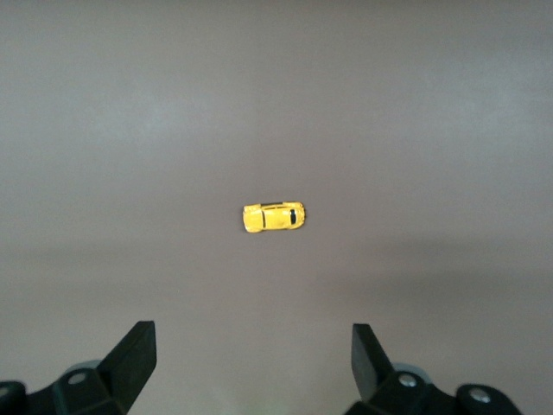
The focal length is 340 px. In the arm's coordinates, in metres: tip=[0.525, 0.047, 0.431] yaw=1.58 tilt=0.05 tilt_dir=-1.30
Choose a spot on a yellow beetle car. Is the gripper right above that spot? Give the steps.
Yellow beetle car: pixel (281, 215)
Going straight down, the gripper lands at: (281, 213)
Gap right in the picture ≈ 0.000 m
Gap up in the picture ≈ -0.004 m
Picture right, in the arm's axes = (cos(yaw), sin(yaw)) = (cos(1.58), sin(1.58)) = (-0.009, 1.000)
Picture up, in the arm's axes = (-sin(yaw), cos(yaw)) = (-1.000, -0.009)
Move = gap right · picture right + gap up · picture up = 0.000 · (-0.009, 1.000) + (-0.004) · (-1.000, -0.009) = (0.004, 0.000) m
Target = tip + move = (0.525, 0.047) + (0.004, 0.000) = (0.529, 0.047) m
Distance to move = √(0.004² + 0.000²) = 0.004 m
Lined up (within 0.02 m)? 0.004 < 0.02, so yes
